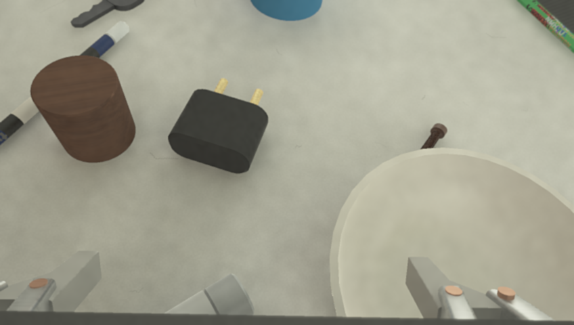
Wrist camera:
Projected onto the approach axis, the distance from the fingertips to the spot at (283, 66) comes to 110 mm.
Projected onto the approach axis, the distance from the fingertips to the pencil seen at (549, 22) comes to 159 mm.
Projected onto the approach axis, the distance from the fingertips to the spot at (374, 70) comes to 116 mm.
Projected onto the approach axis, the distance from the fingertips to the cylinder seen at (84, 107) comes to 32 mm.
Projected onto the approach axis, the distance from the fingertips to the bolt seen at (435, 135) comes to 77 mm.
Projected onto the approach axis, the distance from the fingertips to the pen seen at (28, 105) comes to 64 mm.
